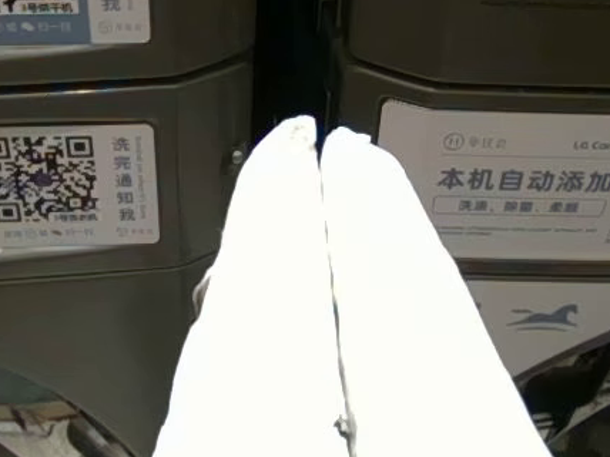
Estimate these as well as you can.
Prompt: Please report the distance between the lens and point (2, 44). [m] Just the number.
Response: 0.452

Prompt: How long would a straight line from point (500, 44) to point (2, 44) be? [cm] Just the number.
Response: 24.8

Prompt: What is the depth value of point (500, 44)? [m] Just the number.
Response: 0.474

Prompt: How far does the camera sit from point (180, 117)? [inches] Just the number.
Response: 19.6

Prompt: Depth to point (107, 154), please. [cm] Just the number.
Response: 50.4

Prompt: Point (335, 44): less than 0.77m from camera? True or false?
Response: true

